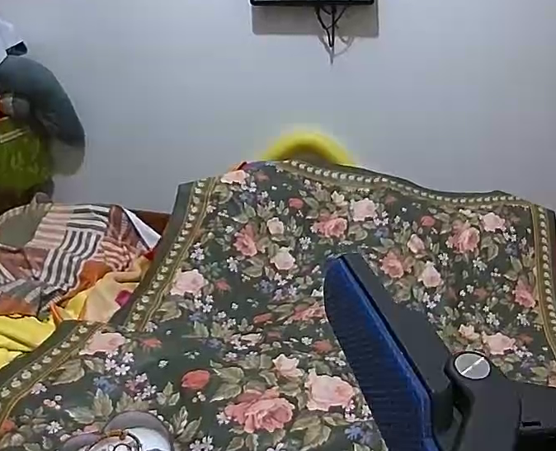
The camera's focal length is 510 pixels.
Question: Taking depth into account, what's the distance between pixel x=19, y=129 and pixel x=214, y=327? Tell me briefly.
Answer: approx 4.3 ft

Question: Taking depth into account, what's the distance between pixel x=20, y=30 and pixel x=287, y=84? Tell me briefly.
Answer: approx 3.4 ft

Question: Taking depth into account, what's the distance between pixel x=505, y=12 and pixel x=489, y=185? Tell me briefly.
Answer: approx 1.8 ft

